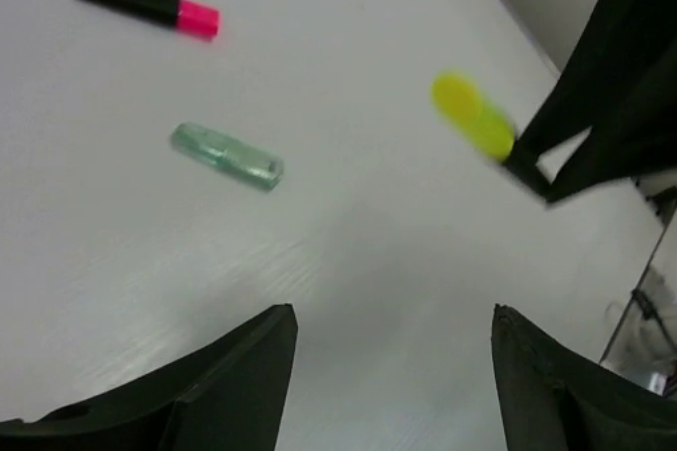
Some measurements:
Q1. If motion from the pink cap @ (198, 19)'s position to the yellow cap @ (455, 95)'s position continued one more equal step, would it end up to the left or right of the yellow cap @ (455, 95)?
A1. right

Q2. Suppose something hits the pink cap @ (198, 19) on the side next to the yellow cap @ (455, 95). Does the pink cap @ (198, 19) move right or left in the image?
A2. left

